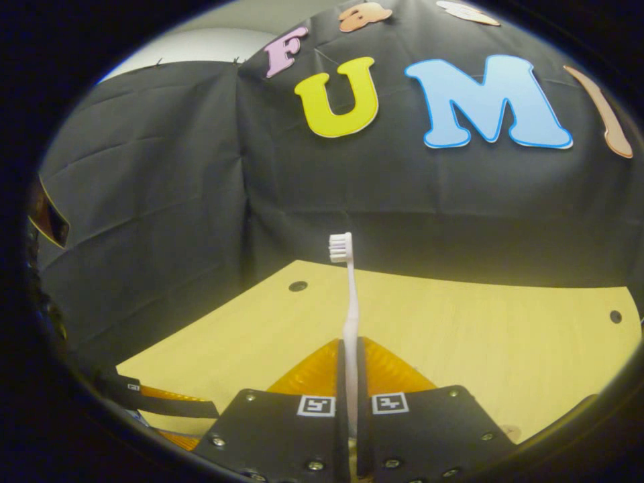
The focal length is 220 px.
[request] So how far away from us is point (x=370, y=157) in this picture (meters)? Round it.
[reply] 0.55 meters
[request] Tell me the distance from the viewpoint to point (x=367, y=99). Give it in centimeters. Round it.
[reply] 48 centimeters
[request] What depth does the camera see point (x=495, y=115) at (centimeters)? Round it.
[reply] 28 centimeters
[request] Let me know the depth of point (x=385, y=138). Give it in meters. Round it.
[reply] 0.50 meters
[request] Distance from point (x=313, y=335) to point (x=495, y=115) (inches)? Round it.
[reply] 26 inches
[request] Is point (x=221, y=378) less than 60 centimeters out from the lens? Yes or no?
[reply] Yes
